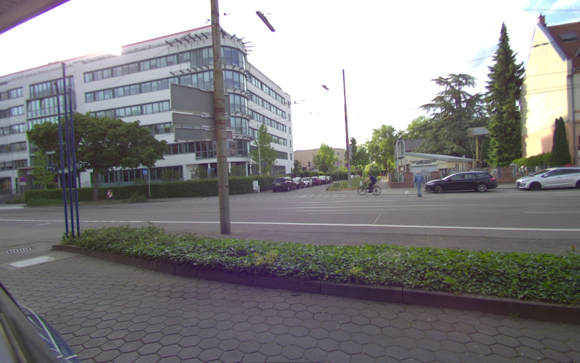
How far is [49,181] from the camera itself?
139ft

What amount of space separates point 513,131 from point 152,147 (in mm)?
43965

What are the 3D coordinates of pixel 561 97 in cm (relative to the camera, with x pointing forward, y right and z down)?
(2749, 2521, -737)

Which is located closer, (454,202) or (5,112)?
(454,202)

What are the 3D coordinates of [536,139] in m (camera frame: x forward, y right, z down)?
(33.13, 27.65, -4.37)

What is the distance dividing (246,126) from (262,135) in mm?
3275

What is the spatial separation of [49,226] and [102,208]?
457 inches

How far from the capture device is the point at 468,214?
36.1ft

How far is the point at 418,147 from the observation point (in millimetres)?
76483

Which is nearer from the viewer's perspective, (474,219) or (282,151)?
(474,219)

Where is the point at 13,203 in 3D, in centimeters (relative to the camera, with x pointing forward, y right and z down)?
(4193, -3779, 314)

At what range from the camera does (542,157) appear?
28659mm

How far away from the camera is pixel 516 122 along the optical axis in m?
37.7

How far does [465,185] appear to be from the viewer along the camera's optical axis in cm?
2255

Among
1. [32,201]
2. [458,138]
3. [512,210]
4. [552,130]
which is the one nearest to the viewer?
[512,210]

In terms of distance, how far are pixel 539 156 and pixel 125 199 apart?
4461 centimetres

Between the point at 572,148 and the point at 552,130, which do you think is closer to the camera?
the point at 572,148

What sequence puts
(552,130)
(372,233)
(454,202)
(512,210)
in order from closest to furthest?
(372,233) < (512,210) < (454,202) < (552,130)

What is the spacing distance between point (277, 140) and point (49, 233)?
53663 mm

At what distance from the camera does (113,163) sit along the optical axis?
101 ft

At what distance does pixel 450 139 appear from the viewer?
6918cm

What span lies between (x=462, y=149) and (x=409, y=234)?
211ft

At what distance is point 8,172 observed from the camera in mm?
54357
